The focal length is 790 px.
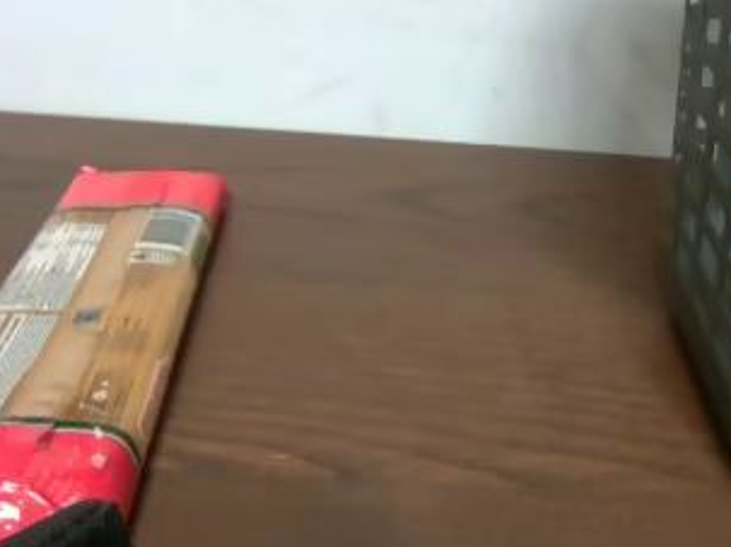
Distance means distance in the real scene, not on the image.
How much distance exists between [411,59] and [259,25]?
0.364 feet

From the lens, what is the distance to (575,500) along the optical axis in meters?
0.310

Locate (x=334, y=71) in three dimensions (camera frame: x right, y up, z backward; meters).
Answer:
(-0.021, 0.151, -0.595)

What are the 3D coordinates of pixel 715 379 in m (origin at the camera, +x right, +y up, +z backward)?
(0.158, -0.048, -0.335)

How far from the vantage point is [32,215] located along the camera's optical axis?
0.514m

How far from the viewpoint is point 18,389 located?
1.084 ft

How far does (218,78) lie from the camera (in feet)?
2.011

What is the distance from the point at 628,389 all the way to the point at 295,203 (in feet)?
0.840

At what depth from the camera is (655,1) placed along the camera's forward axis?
1.731 feet

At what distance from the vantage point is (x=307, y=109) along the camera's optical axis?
0.615 metres

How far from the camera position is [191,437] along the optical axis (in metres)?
0.351

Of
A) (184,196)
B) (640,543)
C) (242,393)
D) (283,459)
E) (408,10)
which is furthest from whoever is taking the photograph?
(408,10)

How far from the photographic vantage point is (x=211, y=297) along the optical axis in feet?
1.441

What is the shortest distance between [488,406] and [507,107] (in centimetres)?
30.0

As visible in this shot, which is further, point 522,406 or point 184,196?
point 184,196

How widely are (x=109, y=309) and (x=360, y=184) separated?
219mm

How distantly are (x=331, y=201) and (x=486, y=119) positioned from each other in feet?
0.490

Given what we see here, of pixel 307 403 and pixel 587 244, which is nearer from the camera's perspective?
pixel 307 403

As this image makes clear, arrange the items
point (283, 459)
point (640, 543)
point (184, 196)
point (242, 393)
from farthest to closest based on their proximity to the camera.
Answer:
point (184, 196) → point (242, 393) → point (283, 459) → point (640, 543)

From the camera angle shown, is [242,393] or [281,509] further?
[242,393]

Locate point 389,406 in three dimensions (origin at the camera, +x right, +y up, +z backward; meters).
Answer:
(0.012, -0.061, -0.362)

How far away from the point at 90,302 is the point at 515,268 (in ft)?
0.739

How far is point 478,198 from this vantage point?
53.3 cm
